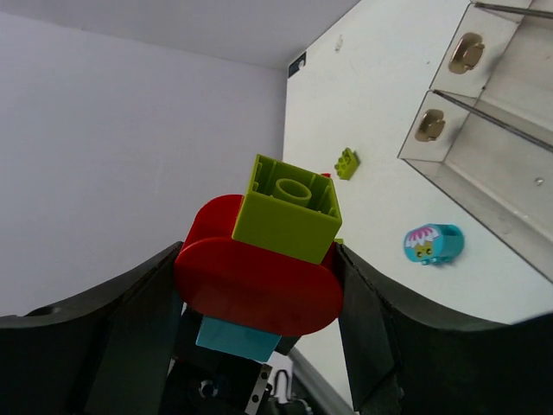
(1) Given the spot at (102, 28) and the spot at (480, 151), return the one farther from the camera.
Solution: spot at (102, 28)
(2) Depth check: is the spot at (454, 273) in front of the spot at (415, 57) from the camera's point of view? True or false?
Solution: true
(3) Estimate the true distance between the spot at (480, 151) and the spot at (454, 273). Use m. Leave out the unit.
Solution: 0.139
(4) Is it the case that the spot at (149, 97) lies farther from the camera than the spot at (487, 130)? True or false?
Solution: true
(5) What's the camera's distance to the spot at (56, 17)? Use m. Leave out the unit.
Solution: 0.734
